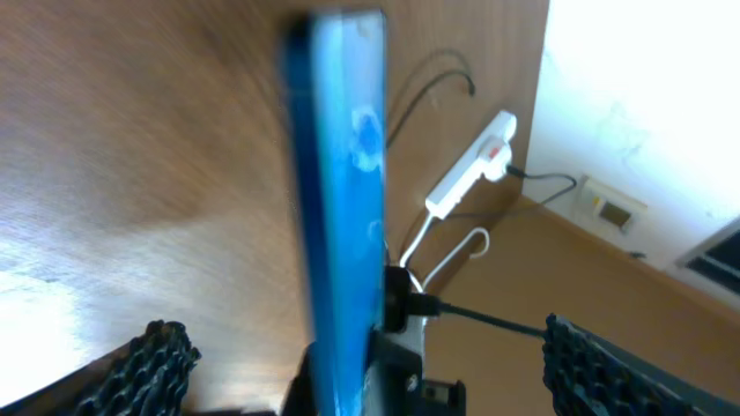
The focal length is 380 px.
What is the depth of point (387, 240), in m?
0.563
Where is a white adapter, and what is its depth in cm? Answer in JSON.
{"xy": [487, 156], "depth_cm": 57.6}
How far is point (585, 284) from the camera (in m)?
0.869
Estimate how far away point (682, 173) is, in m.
0.608
